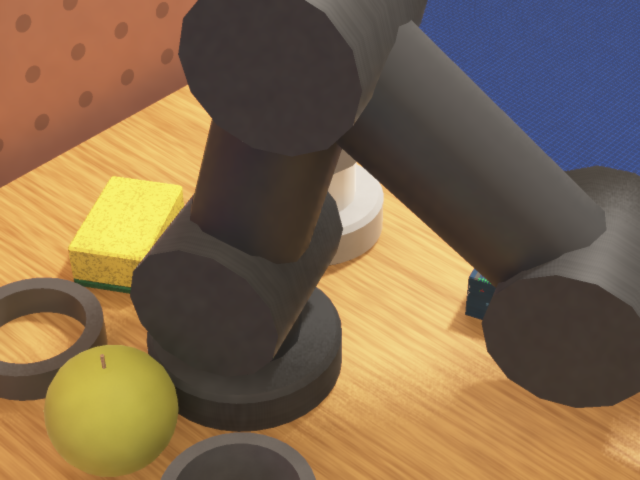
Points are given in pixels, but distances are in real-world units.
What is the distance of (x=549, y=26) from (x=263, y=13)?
97.05 inches

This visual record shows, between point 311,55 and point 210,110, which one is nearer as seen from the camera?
point 311,55

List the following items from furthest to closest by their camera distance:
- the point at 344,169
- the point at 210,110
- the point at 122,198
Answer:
1. the point at 122,198
2. the point at 344,169
3. the point at 210,110

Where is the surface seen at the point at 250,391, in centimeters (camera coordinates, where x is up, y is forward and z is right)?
(-9.8, 78.5, -4.5)

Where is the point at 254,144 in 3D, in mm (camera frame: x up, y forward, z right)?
(51, 652, -35)

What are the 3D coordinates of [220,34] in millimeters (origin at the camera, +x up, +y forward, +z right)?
(104, 616, -50)

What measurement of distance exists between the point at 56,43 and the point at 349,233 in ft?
1.036

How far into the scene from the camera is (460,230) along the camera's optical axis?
0.686 m

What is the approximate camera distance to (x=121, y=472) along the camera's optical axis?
750 mm

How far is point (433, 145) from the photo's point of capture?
0.654 metres

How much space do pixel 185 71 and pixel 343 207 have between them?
30.8 cm

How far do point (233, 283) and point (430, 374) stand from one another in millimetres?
187

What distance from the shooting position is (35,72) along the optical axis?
102.7cm

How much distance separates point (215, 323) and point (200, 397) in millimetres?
61

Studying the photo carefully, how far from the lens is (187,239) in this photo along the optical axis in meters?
0.733

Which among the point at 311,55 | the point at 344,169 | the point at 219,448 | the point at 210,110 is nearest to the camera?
the point at 311,55

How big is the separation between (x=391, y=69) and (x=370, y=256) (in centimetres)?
32.0

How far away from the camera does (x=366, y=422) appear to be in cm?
81.0

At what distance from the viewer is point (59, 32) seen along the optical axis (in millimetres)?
1028

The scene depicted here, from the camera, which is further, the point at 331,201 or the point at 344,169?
the point at 344,169

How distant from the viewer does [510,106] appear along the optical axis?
2691 mm

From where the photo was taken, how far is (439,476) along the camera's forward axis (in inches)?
30.49

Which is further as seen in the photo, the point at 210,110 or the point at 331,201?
the point at 331,201
